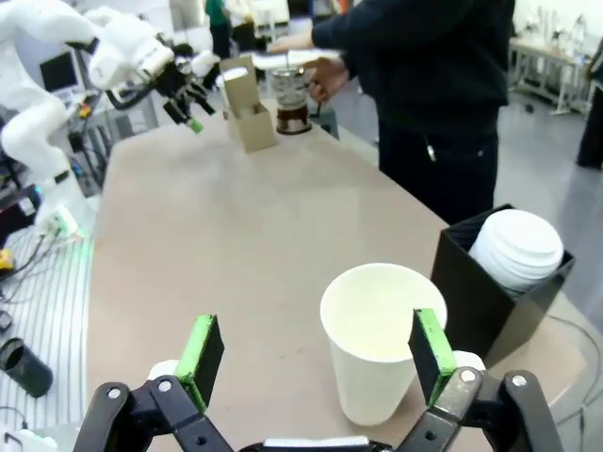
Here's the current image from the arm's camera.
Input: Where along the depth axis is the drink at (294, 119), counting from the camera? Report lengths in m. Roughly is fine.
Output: 0.9 metres
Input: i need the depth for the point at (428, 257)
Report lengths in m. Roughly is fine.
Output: 0.5 metres
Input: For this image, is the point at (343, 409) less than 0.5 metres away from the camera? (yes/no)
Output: yes
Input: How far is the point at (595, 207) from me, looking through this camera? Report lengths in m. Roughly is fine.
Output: 1.9 metres
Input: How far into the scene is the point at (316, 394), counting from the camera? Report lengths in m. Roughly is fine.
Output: 0.3 metres
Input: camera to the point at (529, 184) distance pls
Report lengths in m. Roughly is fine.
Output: 2.3 metres
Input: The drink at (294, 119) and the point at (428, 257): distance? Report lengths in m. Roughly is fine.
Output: 0.5 metres
